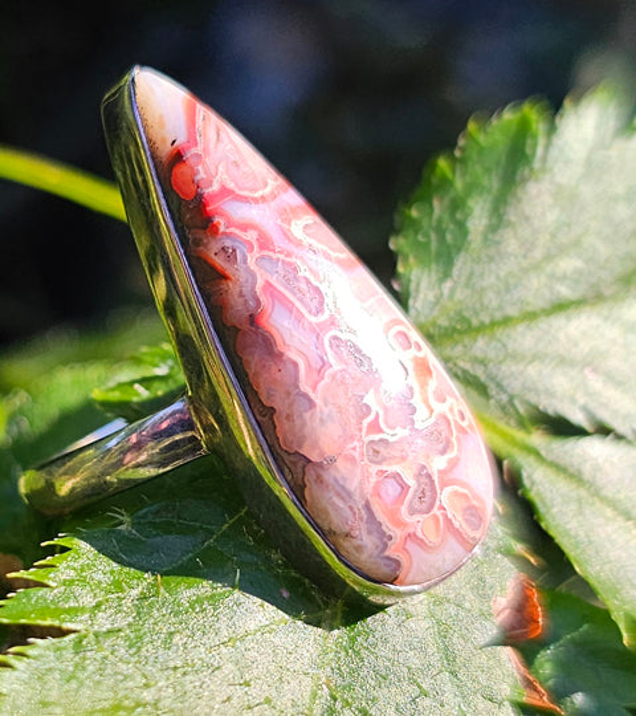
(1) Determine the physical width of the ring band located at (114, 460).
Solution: 4 mm.
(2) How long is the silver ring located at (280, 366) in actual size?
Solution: 36 mm.
